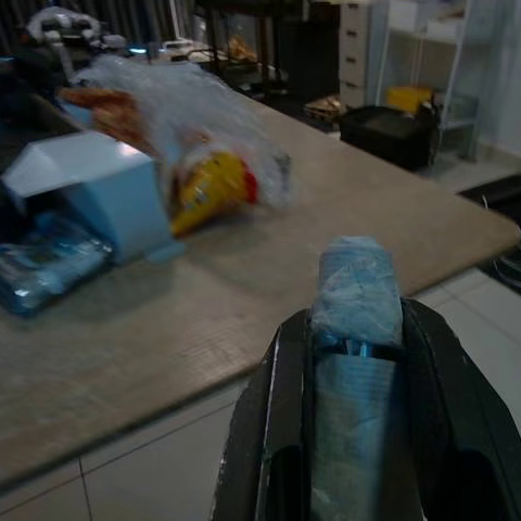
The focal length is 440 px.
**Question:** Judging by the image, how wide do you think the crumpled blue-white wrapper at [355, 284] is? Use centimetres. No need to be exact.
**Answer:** Approx. 2 cm

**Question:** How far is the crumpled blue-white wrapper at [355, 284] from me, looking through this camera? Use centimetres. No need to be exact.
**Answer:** Approx. 10 cm

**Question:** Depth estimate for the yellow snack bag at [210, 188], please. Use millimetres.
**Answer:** Approx. 363 mm

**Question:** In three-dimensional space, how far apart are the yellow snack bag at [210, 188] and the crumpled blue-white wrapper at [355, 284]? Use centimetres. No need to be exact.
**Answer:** Approx. 29 cm

